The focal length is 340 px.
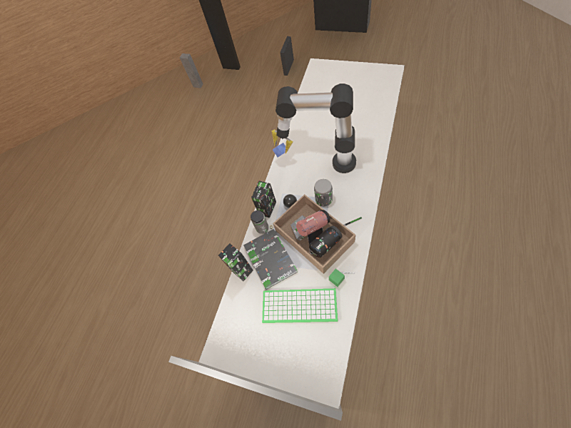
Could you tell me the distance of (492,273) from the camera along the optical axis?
2.206m

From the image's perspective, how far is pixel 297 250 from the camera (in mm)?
1480

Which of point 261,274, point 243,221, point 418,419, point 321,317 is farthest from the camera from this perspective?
point 243,221

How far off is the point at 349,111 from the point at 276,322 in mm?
871

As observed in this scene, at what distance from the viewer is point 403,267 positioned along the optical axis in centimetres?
230.6

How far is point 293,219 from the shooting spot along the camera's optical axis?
1555 mm

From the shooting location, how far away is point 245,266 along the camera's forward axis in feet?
4.523

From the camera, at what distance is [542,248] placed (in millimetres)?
2237

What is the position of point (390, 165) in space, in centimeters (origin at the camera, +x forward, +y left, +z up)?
(270.3, -84.6, 38.7)

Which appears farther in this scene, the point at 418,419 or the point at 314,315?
the point at 418,419

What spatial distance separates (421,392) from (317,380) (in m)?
1.068

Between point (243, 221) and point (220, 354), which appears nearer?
point (220, 354)

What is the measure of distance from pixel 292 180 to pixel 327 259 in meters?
0.448

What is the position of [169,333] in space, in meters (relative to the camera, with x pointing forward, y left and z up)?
(2.312, 0.797, -0.822)

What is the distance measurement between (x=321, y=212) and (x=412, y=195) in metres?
1.400

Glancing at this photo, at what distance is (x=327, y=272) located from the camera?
1418 mm

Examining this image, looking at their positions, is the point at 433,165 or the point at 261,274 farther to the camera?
the point at 433,165

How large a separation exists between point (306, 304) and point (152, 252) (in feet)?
5.584

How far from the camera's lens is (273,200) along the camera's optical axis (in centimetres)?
156.2

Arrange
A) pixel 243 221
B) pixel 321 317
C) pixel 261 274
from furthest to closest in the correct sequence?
pixel 243 221
pixel 261 274
pixel 321 317

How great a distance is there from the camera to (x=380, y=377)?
79.25 inches

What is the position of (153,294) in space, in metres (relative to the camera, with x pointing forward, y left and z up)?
(2.464, 0.965, -0.588)

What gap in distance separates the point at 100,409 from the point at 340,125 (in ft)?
7.450
